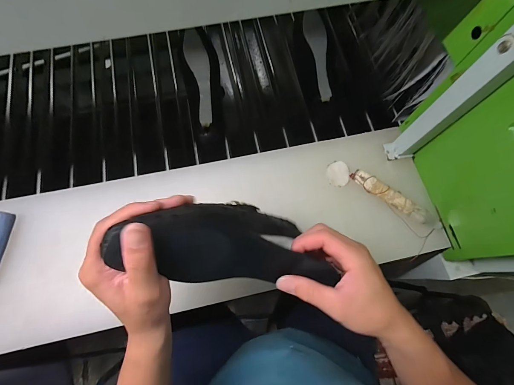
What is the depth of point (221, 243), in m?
0.264
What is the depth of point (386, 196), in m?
0.452
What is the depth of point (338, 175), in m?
0.474
